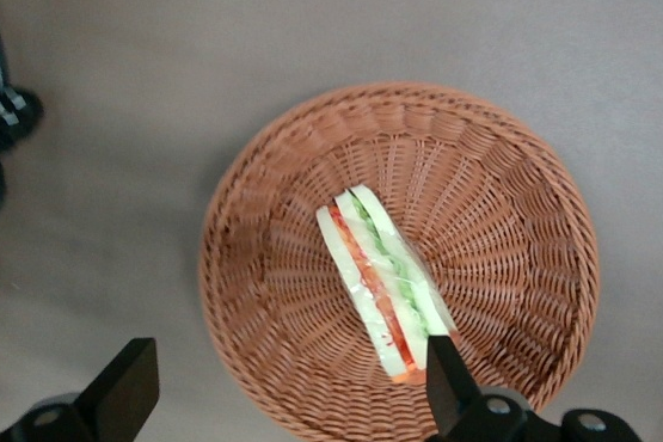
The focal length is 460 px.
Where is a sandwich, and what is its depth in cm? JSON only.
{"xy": [399, 304], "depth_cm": 28.4}
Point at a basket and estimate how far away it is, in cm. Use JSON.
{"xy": [484, 198], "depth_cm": 36.6}
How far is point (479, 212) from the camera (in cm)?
36.7
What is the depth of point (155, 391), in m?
0.142
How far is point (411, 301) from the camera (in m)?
0.284
